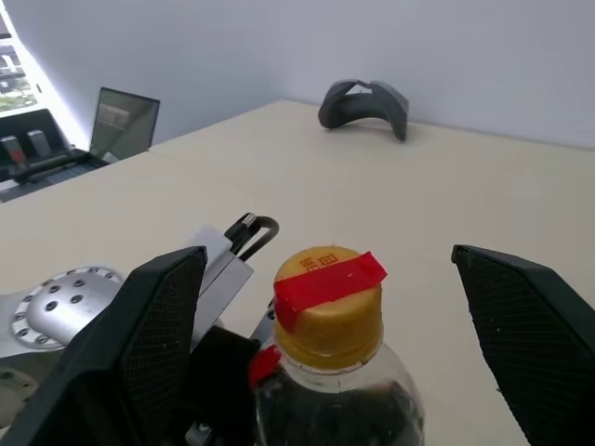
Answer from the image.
1. For this image, is point <301, 375> less than 5 centimeters away from the camera? Yes or no?
No.
2. What's the distance from my viewpoint to point <363, 104>? Answer in cm.
69.6 centimeters.
3. Find the distance between point <49, 347> and the camera. Answer in cm.
17.5 centimeters.
